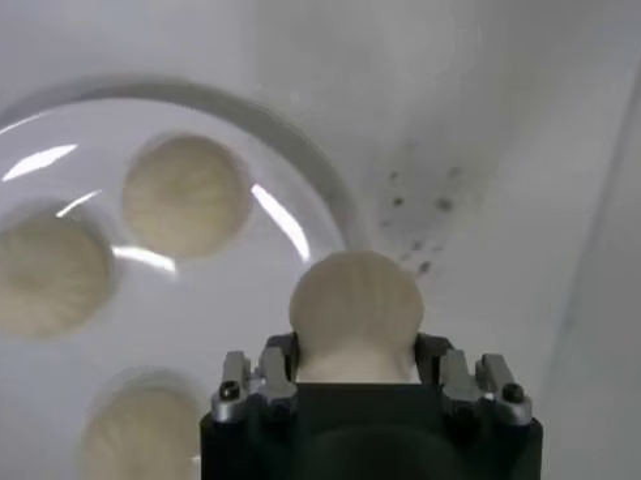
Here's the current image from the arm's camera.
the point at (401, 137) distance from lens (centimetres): 40.3
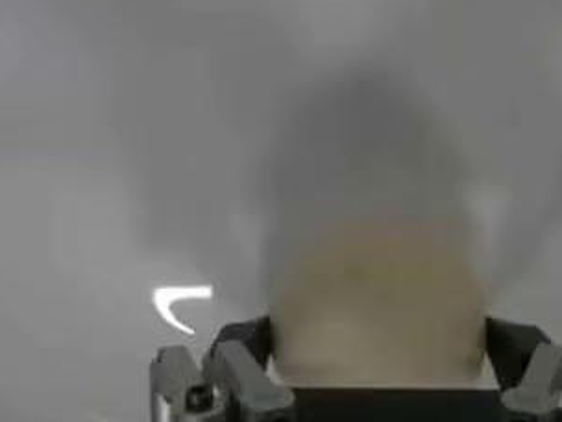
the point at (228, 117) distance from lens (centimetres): 23.4
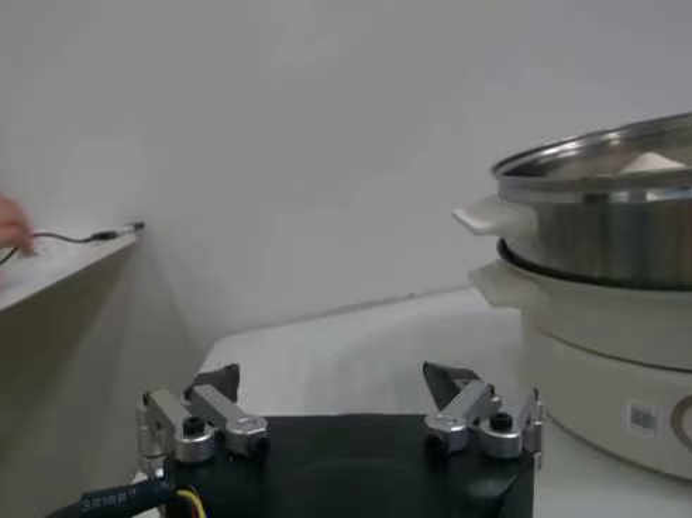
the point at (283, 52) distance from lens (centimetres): 66.9
